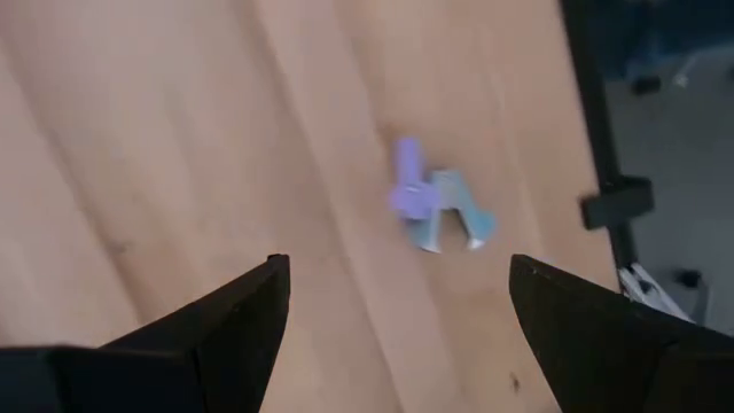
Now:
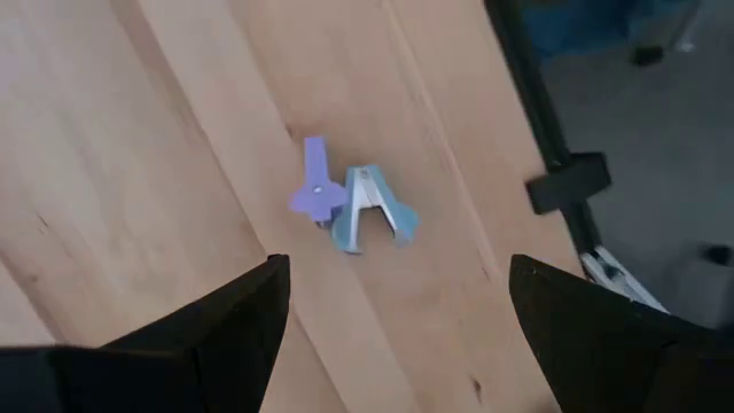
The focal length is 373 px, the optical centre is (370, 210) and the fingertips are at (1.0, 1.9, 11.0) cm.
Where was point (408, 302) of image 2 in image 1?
[467, 301]
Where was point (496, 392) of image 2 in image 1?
[531, 391]
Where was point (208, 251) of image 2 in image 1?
[291, 237]
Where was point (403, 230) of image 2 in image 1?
[477, 234]
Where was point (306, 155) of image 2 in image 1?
[400, 157]
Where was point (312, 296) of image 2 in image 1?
[382, 288]
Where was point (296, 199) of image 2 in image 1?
[395, 196]
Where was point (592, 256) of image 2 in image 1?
[628, 271]
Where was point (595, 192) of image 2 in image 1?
[639, 214]
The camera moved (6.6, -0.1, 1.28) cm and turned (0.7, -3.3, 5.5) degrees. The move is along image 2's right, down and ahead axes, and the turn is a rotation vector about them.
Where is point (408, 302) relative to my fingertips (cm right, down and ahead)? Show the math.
In image 1: (467, 301)
Lens distortion: small
Without the rotation = (467, 301) rotated by (-0.7, 3.3, -5.5) degrees = (499, 297)
Shift in x = 499 - 408 = 91 px
Pixels from centre = 499 - 370 = 129 px
Depth = (focal length × move right - pixels from centre × move ahead) / shift = (373 × 6.6 - 129 × 1.28) / 91 = (2461.8 - 165.12) / 91 = 2296.68 / 91 = 25.2 cm
Right of the camera = (x - centre x) × depth / focal length = (408 - 370) × 25.2 / 373 = 2.6 cm
Down from the camera = (y - centre y) × depth / focal length = (302 - 210) × 25.2 / 373 = 6.2 cm
Offset = (right, down, depth) - fingertips = (2.6, 6.2, 25.2) - (1.0, 1.9, 11.0) = (1.6, 4.3, 14.2) cm
Between the fingers? no
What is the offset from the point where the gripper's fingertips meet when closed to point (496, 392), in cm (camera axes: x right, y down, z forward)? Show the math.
In image 1: (531, 391)
Lens distortion: small
Without the rotation = (531, 391) rotated by (-0.7, 3.3, -5.5) degrees = (576, 384)
Shift in x = 576 - 496 = 80 px
Pixels from centre = 576 - 370 = 206 px
Depth = (focal length × move right - pixels from centre × move ahead) / shift = (373 × 6.6 - 206 × 1.28) / 80 = (2461.8 - 263.68) / 80 = 2198.12 / 80 = 27.5 cm
Right of the camera ≈ 9.4 cm
Down from the camera ≈ 13.6 cm
Offset = (right, down, depth) - fingertips = (9.4, 13.6, 27.5) - (1.0, 1.9, 11.0) = (8.4, 11.7, 16.5) cm
Between the fingers? no
